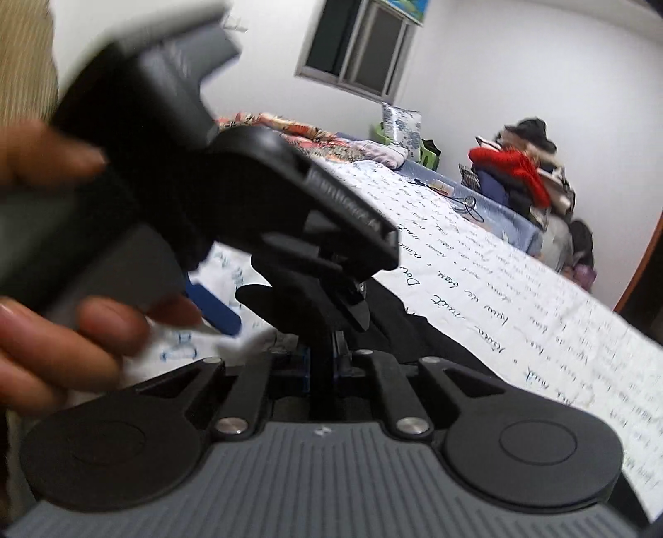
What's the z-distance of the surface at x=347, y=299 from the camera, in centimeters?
16 cm
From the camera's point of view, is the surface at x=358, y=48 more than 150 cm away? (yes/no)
yes
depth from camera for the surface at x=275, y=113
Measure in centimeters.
228 cm
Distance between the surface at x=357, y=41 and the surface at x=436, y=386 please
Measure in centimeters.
310 cm
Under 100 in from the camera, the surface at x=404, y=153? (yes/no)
yes
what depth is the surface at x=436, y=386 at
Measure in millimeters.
73 mm
